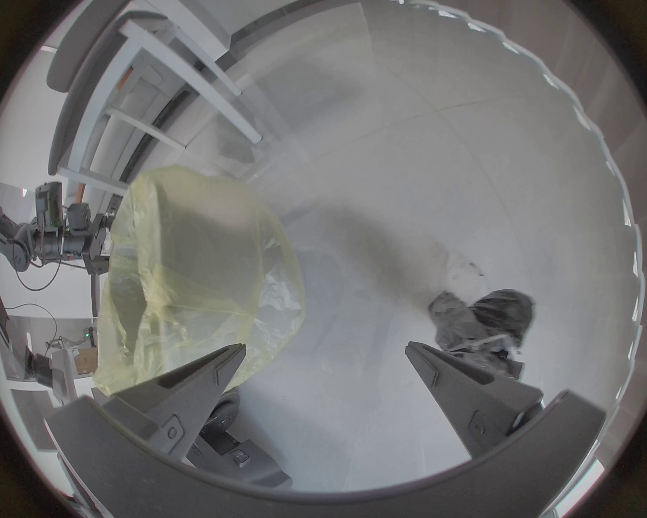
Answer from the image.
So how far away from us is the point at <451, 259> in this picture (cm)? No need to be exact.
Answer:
23 cm
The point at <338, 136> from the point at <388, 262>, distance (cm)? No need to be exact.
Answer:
27 cm
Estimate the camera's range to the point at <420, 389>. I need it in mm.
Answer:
224 mm
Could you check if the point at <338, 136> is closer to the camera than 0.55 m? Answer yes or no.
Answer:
Yes
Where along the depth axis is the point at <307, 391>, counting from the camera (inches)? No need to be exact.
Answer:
11 in
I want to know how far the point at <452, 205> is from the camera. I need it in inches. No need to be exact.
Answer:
9 in
